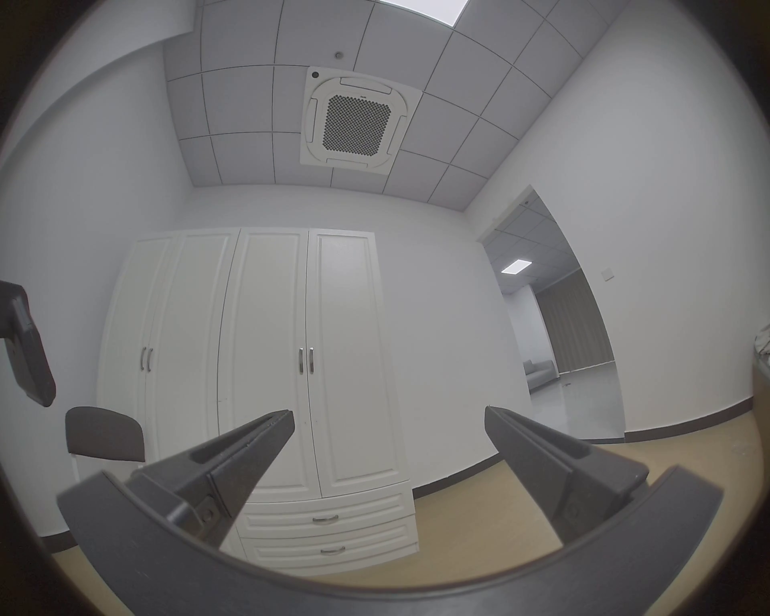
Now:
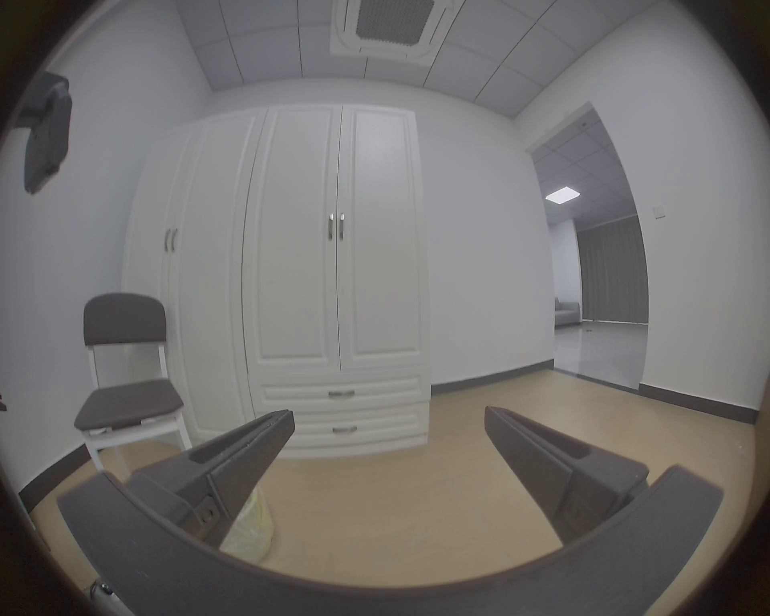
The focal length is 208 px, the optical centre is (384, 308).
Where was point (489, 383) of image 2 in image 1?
[476, 472]
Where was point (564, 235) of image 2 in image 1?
[524, 300]
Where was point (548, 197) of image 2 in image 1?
[502, 272]
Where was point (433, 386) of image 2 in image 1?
[417, 490]
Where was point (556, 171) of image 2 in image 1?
[506, 248]
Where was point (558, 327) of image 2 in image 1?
[536, 390]
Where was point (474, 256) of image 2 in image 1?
[441, 354]
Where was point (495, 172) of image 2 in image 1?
[452, 268]
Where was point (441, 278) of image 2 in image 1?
[412, 381]
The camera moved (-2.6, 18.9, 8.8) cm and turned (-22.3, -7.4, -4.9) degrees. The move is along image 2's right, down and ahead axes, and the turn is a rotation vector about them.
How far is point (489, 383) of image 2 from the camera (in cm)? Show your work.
In image 1: (476, 472)
Lens distortion: too large to triangulate
Depth ≈ 163.6 cm
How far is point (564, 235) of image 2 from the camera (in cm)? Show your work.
In image 1: (524, 300)
Lens distortion: too large to triangulate
Depth ≈ 454.4 cm
